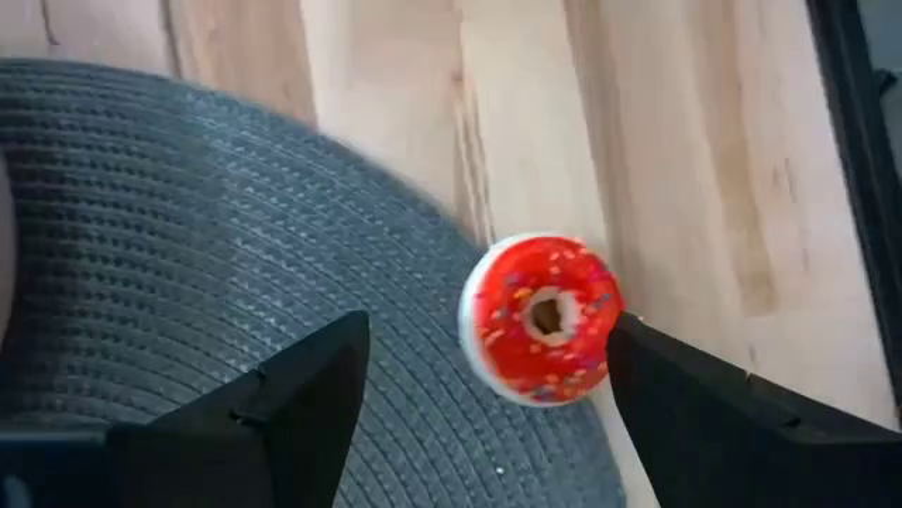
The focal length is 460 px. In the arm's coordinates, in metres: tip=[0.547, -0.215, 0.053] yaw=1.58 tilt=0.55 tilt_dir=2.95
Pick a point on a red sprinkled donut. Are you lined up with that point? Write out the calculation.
Red sprinkled donut: at (543, 318)
Going straight down, the gripper lands at: (496, 338)
Error right in the image ≈ 0.011 m
Error up in the image ≈ 0.005 m
Image right, in the arm's axes = (cos(yaw), sin(yaw)) = (cos(1.58), sin(1.58)) = (-0.009, 1.000)
Image up, in the arm's axes = (-sin(yaw), cos(yaw)) = (-1.000, -0.009)
Move = error right × image right + error up × image up = 0.011 × (-0.009, 1.000) + 0.005 × (-1.000, -0.009) = (-0.005, 0.011) m
Target = tip + move = (0.547, -0.215) + (-0.005, 0.011) = (0.542, -0.204) m
Distance to move = √((-0.005)² + 0.011²) = 0.012 m
Lined up (within 0.02 m)? 0.012 < 0.02, so yes
